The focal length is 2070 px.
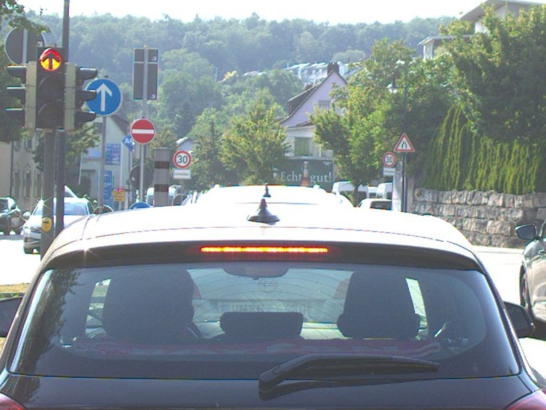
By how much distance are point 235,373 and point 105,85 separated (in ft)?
89.8

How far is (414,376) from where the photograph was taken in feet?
17.3

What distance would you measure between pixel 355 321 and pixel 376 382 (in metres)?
0.25

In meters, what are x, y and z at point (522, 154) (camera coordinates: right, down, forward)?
(8.45, -1.68, 70.07)

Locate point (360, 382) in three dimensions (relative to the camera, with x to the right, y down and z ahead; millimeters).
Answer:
(209, 420, 4947)

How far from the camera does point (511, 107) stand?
202ft

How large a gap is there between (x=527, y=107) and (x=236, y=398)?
56.9 metres

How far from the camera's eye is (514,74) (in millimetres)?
61505

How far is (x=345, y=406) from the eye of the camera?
490cm

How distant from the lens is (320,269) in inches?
209

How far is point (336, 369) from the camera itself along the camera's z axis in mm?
5364

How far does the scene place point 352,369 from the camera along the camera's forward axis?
17.5ft

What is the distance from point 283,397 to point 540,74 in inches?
2238

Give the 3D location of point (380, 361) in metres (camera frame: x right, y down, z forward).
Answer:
(0.28, 0.41, 5.41)

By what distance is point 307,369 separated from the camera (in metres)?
5.28

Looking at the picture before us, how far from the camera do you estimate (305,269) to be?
5277 mm
